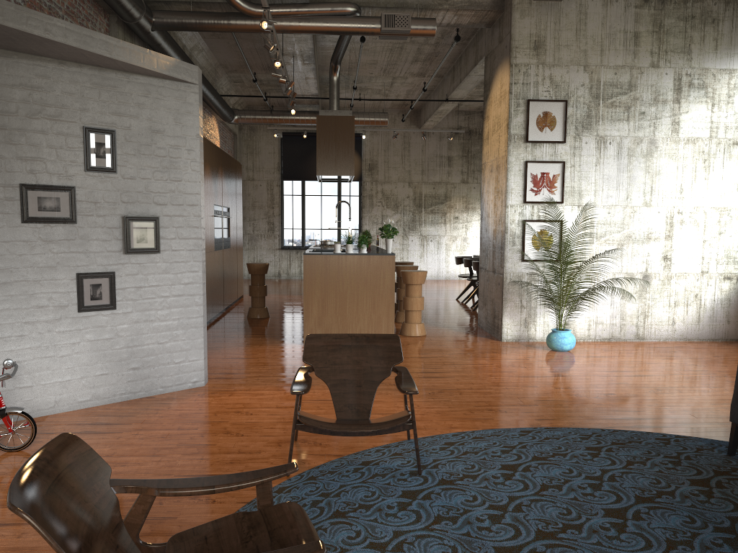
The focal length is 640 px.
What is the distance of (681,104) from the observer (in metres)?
8.91

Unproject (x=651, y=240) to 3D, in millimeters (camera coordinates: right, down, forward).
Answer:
(4018, -802, 9097)

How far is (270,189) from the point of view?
64.5ft

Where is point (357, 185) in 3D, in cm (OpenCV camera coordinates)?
(-37, -347, 1985)

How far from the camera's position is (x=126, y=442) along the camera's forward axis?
4.74 metres

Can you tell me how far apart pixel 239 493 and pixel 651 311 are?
7297 millimetres

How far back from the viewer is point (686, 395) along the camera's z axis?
621 centimetres

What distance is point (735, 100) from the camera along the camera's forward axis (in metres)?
8.95

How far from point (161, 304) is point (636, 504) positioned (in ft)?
14.3

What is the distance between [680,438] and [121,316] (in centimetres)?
481

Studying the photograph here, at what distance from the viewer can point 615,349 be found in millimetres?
8591

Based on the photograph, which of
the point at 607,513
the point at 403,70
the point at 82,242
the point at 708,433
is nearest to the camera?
the point at 607,513

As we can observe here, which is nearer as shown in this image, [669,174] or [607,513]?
[607,513]

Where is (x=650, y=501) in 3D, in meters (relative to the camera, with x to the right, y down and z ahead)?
(1.66, 1.21, 3.77)

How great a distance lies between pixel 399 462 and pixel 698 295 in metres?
6.76

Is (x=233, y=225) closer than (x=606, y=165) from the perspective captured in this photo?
No

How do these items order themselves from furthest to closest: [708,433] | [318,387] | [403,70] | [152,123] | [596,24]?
[403,70], [596,24], [318,387], [152,123], [708,433]

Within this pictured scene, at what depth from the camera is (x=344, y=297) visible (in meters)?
8.70

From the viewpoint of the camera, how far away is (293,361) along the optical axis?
25.2 ft

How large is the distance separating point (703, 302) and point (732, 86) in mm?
3052

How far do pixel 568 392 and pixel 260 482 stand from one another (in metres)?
4.36

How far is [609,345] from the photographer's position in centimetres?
886

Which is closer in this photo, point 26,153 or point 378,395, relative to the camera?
point 26,153
